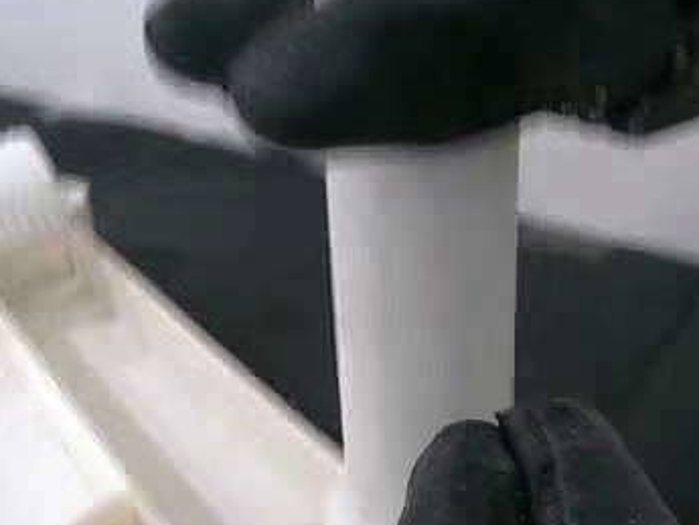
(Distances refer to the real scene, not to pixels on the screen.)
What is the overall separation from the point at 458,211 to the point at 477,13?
0.172 ft

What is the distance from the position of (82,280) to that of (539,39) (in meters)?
0.326

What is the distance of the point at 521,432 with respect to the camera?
0.083 meters

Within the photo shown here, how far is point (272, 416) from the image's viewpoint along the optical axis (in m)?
0.267

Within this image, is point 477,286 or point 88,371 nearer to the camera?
point 477,286

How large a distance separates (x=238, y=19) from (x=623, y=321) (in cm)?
29.2

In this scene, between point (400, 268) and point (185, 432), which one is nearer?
point (400, 268)

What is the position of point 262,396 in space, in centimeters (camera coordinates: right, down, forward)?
(-2.8, 4.4, 27.4)

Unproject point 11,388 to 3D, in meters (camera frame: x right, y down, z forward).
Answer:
(-0.127, 0.048, 0.329)

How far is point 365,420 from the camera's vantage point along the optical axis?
0.186 meters

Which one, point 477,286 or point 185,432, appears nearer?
point 477,286

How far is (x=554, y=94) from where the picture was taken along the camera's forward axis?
4.99 inches

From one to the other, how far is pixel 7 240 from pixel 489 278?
28.4cm

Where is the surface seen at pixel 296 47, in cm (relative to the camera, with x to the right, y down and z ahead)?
(-0.7, -2.9, 11.6)

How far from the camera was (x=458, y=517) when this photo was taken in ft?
0.222

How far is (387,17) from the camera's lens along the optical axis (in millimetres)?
115

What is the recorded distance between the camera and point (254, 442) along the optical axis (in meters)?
0.284

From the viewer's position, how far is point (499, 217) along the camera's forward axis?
16.7cm

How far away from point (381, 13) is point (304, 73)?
13mm

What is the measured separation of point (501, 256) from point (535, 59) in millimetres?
58

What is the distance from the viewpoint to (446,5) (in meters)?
0.116
